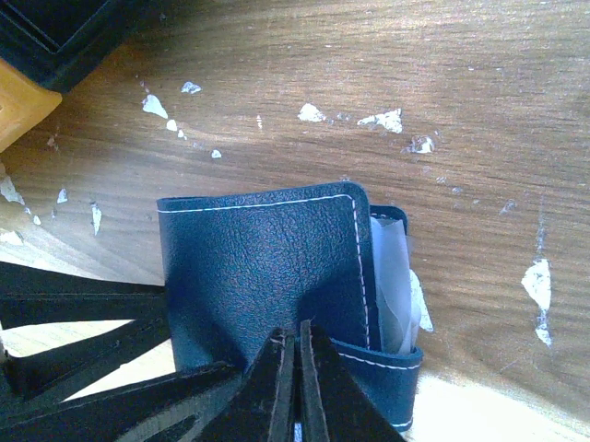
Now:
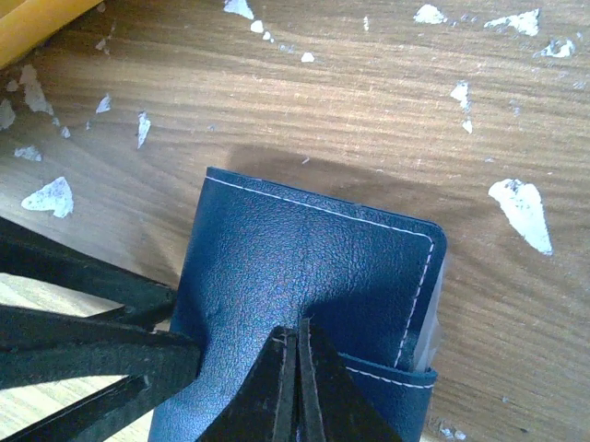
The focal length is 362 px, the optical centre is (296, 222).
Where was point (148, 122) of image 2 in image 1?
[99, 212]
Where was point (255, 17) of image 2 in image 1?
[169, 117]
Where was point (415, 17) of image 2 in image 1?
[299, 116]
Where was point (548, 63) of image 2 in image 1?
[413, 158]
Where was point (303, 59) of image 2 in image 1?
[213, 155]
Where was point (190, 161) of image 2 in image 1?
[137, 246]
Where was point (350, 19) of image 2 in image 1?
[246, 118]
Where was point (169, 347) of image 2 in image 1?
moved
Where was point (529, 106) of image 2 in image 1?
[402, 198]
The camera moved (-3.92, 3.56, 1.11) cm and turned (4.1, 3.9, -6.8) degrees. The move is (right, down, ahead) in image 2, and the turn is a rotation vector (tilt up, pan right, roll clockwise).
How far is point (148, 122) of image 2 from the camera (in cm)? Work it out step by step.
Match in image 1: (99, 212)
Lens distortion: small
Corrected for the turn = (99, 212) rotated by (-4.1, -3.9, 6.8) degrees = (67, 212)
Disparity in y = 212 - 122 = 90 px
Pixels from centre = 212 - 222 = -10 px
Depth = (focal length * move down - pixels from centre * move ahead) / disparity = (362 * 3.56 - (-10) * 1.11) / 90 = (1288.72 - (-11.1)) / 90 = 1299.82 / 90 = 14.4 cm
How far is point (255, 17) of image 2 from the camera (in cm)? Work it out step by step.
Match in image 1: (169, 117)
Lens distortion: small
Corrected for the turn = (169, 117) rotated by (-4.1, -3.9, 6.8) degrees = (156, 127)
Disparity in y = 127 - 17 = 110 px
Pixels from centre = 127 - 222 = -95 px
Depth = (focal length * move down - pixels from centre * move ahead) / disparity = (362 * 3.56 - (-95) * 1.11) / 110 = (1288.72 - (-105.45)) / 110 = 1394.17 / 110 = 12.7 cm
